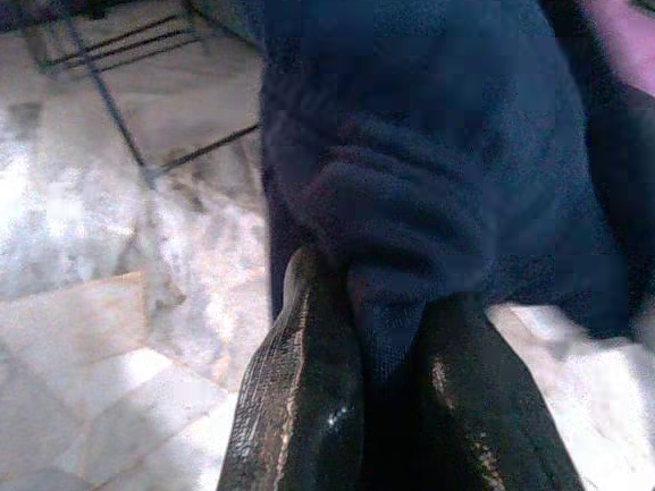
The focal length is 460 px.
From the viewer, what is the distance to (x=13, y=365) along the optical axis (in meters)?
0.905

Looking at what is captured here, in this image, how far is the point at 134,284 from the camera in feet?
3.345

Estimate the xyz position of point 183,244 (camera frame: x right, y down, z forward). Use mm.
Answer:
(-339, -3, 1094)

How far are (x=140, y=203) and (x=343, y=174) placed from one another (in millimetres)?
1223

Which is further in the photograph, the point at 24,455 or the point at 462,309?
the point at 24,455

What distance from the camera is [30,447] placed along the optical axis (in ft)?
2.658

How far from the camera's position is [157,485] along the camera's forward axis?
29.86 inches

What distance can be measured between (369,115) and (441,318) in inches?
1.46

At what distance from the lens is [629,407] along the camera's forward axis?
829 mm

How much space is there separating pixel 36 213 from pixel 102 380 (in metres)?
0.547

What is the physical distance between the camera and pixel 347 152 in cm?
8.0

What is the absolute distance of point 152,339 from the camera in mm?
929

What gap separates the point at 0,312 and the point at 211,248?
44.7cm

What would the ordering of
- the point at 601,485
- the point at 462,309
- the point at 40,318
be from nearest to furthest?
1. the point at 462,309
2. the point at 601,485
3. the point at 40,318

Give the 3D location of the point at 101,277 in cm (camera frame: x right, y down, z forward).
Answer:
(-50.0, 7.0, 103.4)

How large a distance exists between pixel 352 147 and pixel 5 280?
3.941 ft

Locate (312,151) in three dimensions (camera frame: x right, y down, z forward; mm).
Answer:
(-3, -18, 88)

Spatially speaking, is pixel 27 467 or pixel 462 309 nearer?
pixel 462 309

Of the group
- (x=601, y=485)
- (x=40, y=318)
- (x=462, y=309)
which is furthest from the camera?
(x=40, y=318)

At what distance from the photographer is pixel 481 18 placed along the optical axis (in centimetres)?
7.5

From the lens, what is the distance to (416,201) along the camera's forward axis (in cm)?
6.8

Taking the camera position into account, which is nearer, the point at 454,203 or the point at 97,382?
the point at 454,203
